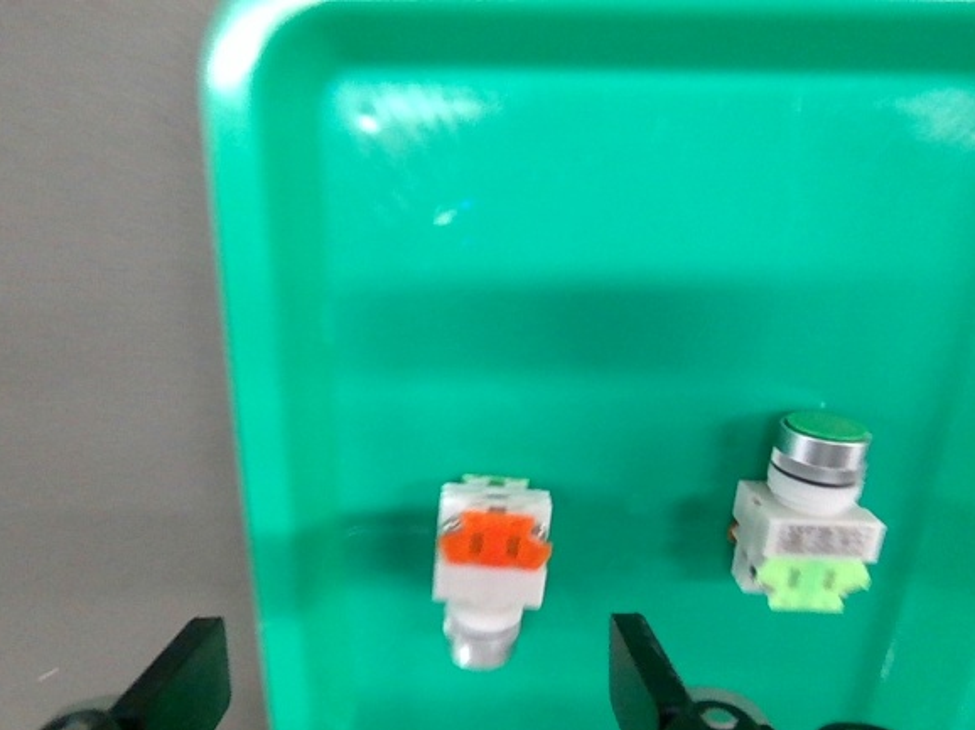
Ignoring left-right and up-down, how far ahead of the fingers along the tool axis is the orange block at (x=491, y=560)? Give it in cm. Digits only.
5.0

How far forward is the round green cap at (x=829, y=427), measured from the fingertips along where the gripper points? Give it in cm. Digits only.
5.2

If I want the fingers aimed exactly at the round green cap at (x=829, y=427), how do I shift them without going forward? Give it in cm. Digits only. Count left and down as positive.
[-12.9, -5.3]

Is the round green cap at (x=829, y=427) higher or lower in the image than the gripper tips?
higher

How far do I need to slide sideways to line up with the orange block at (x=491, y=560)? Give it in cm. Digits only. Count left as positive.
-2.0

